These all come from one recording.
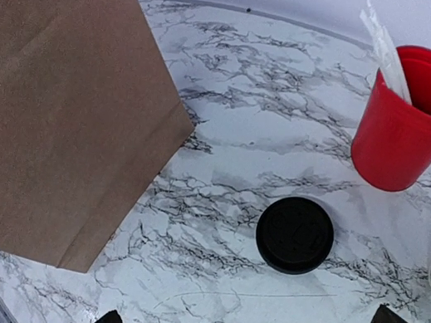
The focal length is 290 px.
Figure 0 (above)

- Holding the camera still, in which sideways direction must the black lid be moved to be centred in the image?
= left
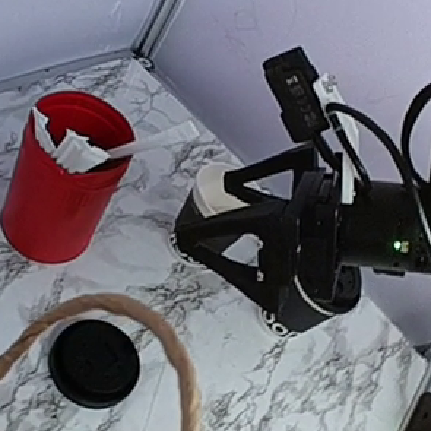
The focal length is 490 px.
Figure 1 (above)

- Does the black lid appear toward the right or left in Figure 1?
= left
